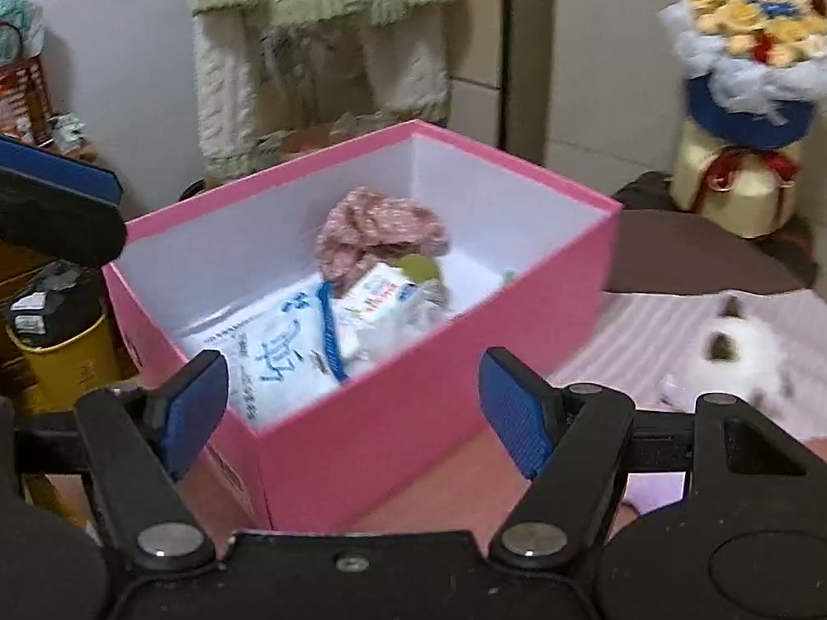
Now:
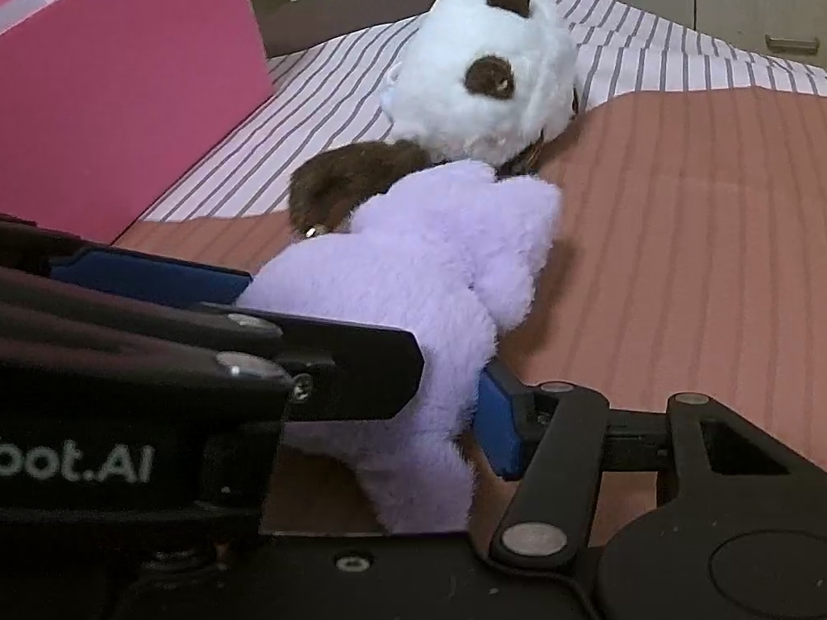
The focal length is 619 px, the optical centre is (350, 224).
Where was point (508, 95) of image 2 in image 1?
hidden
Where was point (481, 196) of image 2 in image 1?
hidden
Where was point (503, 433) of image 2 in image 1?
on the gripper
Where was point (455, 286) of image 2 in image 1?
hidden
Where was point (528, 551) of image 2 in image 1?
on the gripper
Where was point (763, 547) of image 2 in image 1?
on the gripper
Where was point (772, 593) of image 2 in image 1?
on the gripper
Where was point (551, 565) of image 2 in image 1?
on the gripper
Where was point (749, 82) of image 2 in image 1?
out of view
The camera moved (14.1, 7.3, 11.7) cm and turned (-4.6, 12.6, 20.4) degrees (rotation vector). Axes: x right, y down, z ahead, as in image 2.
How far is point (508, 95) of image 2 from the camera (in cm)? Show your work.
In image 1: hidden, so can't triangulate
Depth: about 21.8 cm
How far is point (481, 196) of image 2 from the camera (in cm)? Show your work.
In image 1: hidden, so can't triangulate
Depth: about 15.9 cm
